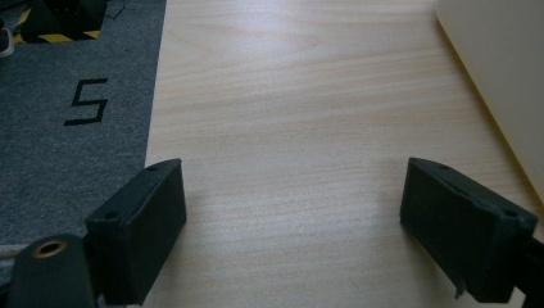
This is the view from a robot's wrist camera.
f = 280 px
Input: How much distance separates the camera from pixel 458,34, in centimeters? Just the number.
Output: 14.7
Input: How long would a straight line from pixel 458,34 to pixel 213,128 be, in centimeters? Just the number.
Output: 13.8
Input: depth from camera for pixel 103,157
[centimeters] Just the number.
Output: 86.6
